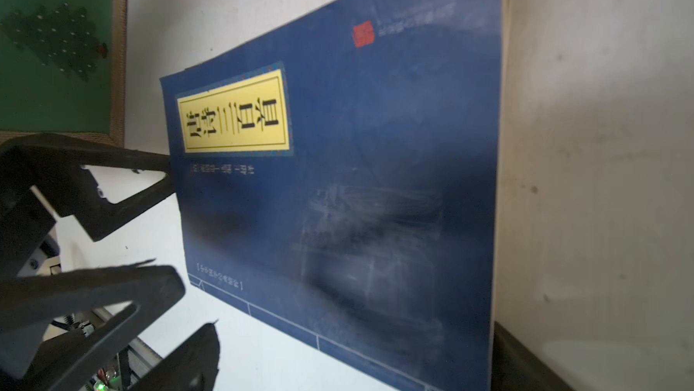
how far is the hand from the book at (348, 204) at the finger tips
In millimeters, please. 46
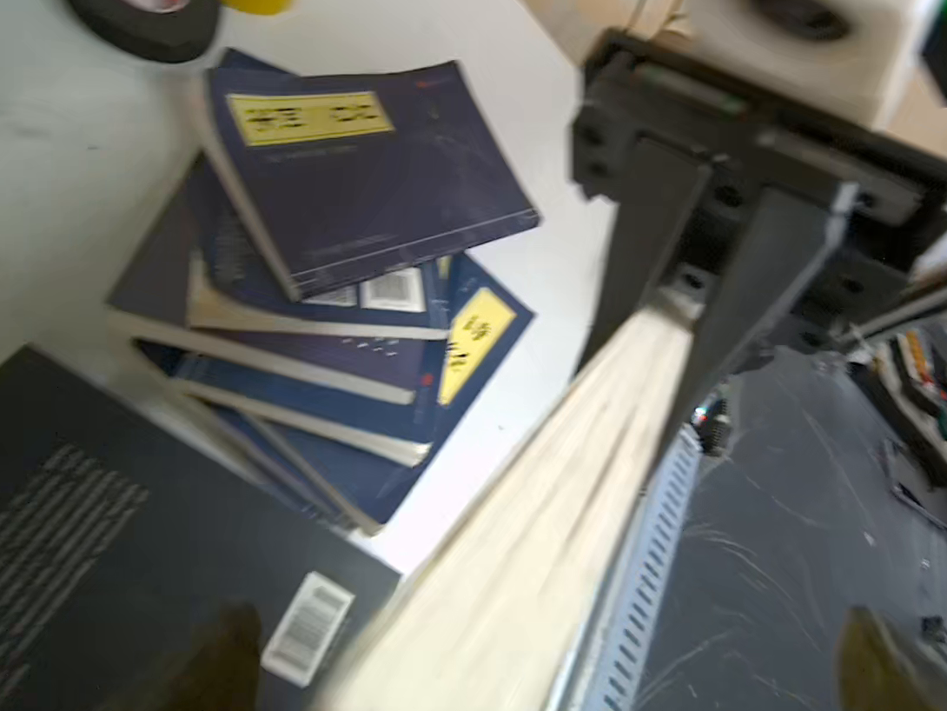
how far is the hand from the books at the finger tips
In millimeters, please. 286
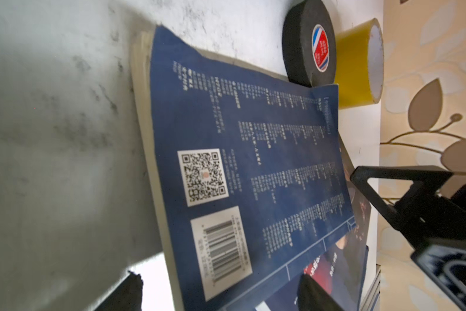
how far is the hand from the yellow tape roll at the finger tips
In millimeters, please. 255
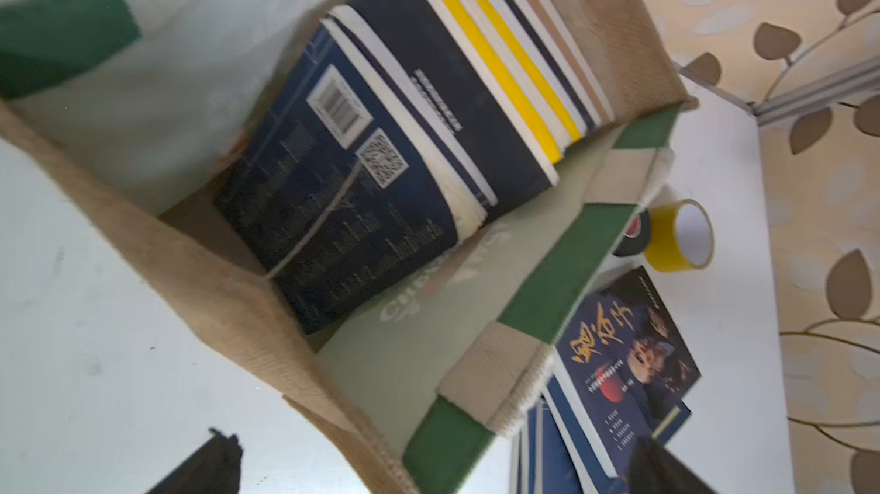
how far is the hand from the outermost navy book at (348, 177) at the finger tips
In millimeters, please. 167
